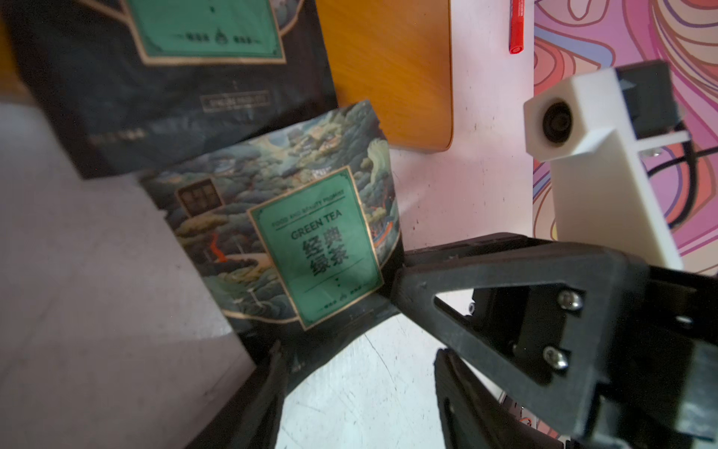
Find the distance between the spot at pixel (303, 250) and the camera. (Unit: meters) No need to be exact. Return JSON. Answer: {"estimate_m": 0.09}
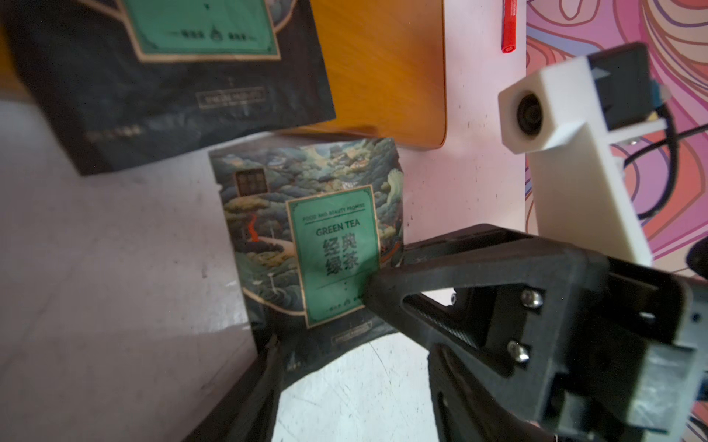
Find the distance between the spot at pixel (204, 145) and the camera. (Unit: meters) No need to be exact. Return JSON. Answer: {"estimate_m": 0.07}
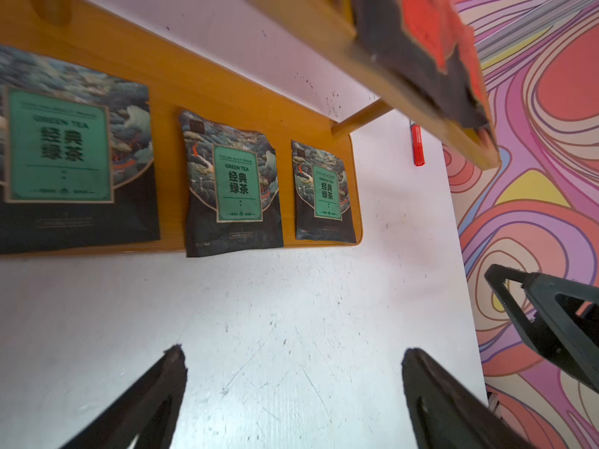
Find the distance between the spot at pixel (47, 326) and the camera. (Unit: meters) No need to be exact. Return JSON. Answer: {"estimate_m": 0.12}
